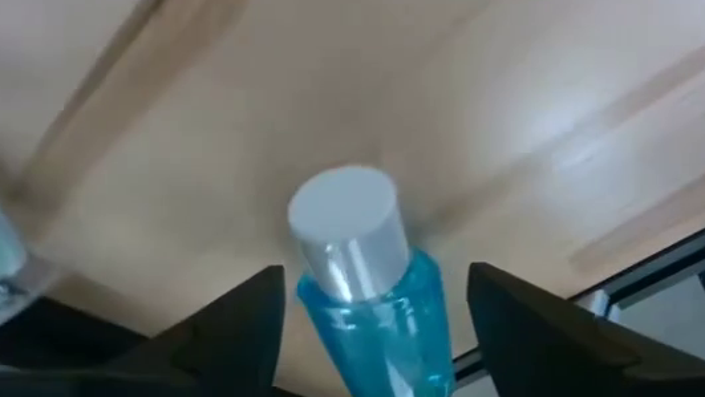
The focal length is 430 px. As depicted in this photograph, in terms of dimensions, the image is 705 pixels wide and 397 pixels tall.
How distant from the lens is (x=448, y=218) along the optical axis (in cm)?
11.1

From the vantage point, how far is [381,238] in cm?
8.6

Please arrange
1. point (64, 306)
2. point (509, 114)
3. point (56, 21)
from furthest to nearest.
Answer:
point (64, 306) → point (509, 114) → point (56, 21)

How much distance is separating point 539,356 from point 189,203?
7.9 centimetres

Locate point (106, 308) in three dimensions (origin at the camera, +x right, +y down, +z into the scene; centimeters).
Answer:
(-7.0, 3.1, 12.0)

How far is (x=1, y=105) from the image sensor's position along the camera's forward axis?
3.11 inches

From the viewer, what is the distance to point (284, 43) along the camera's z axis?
7.8cm

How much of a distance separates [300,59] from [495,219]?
0.065 meters

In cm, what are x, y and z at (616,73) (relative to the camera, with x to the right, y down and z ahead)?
(5.4, -2.5, 8.9)

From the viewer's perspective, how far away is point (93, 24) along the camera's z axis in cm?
7.2

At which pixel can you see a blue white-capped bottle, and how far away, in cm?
[368,290], 9.0 cm

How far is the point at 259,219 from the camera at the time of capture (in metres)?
0.104

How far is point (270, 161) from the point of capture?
0.307ft

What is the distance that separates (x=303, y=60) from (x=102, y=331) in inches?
3.84

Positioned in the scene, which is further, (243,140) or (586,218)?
(586,218)

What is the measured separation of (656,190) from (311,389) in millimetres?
131

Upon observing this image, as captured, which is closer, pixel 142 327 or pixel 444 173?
pixel 444 173

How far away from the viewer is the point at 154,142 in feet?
0.288
